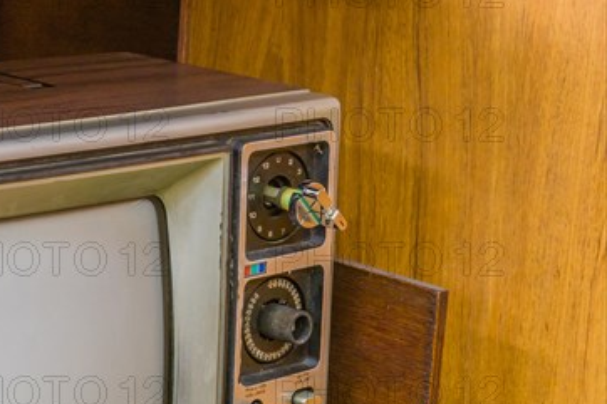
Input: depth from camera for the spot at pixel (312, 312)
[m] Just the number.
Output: 1.94
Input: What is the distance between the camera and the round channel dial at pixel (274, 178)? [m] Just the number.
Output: 1.87
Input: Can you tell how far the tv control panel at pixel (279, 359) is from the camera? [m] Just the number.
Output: 1.93
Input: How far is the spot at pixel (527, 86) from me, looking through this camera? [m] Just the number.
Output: 2.02
